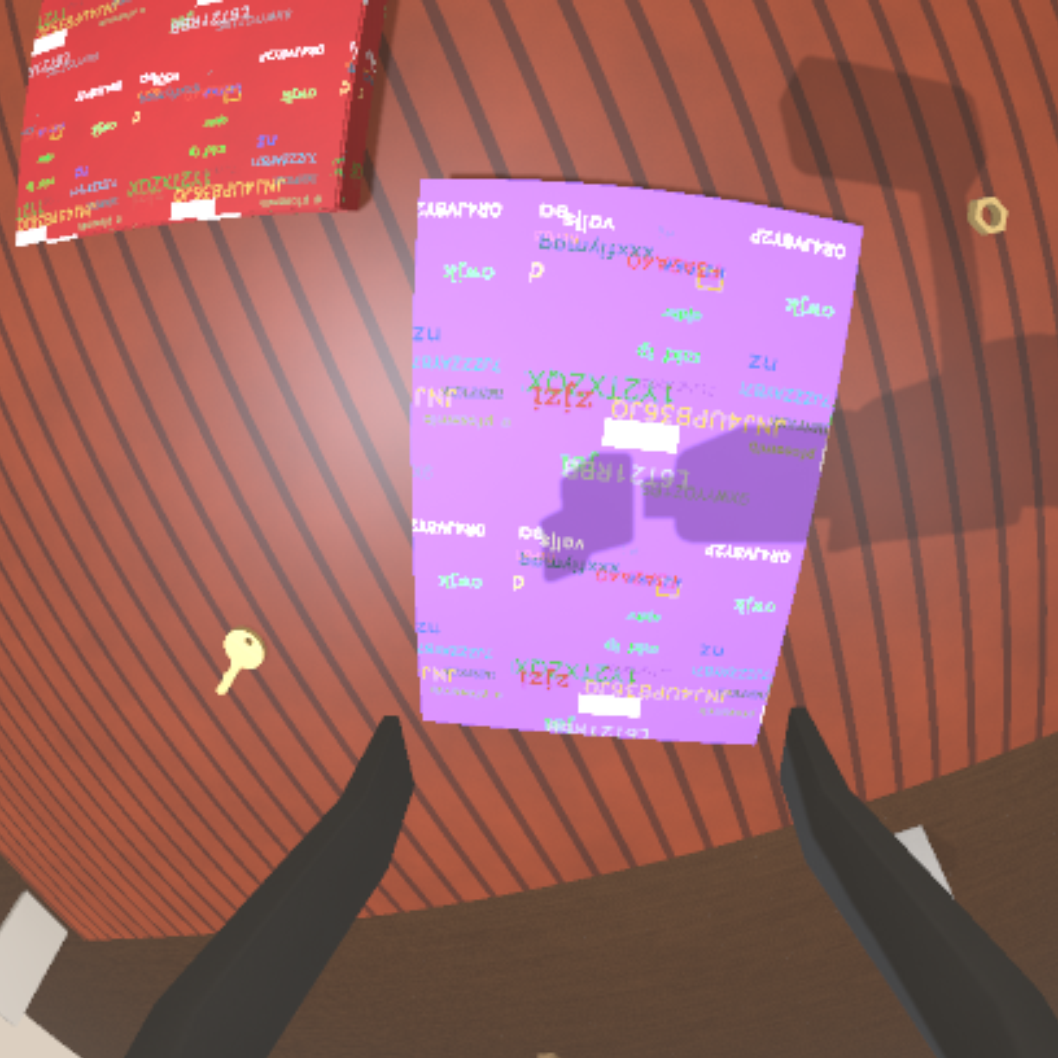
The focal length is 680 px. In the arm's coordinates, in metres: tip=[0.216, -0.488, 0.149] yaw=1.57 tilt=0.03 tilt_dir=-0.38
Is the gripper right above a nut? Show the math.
Nut: pixel (978, 216)
Going straight down, the gripper lands at: (598, 576)
Error right in the image ~ 0.136 m
Error up in the image ~ 0.135 m
Image right, in the arm's axes = (cos(yaw), sin(yaw)) = (cos(1.57), sin(1.57)) = (0.001, 1.000)
Image up, in the arm's axes = (-sin(yaw), cos(yaw)) = (-1.000, 0.001)
Move = error right * image right + error up * image up = 0.136 * (0.001, 1.000) + 0.135 * (-1.000, 0.001) = (-0.135, 0.136) m
Goal = tip + move = (0.216, -0.488) + (-0.135, 0.136) = (0.081, -0.352) m
Distance to move = sqrt((-0.135)**2 + 0.136**2) = 0.192 m
Lined up (within 0.02 m)? 0.192 >= 0.02, so no
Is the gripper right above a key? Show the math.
Key: pixel (242, 654)
Going straight down, the gripper lands at: (598, 576)
Error right in the image ~ -0.160 m
Error up in the image ~ -0.041 m
Image right, in the arm's axes = (cos(yaw), sin(yaw)) = (cos(1.57), sin(1.57)) = (0.001, 1.000)
Image up, in the arm's axes = (-sin(yaw), cos(yaw)) = (-1.000, 0.001)
Move = error right * image right + error up * image up = -0.160 * (0.001, 1.000) + (-0.041) * (-1.000, 0.001) = (0.041, -0.160) m
Goal = tip + move = (0.216, -0.488) + (0.041, -0.160) = (0.257, -0.648) m
Distance to move = sqrt(0.041**2 + (-0.160)**2) = 0.165 m
Lined up (within 0.02 m)? 0.165 >= 0.02, so no
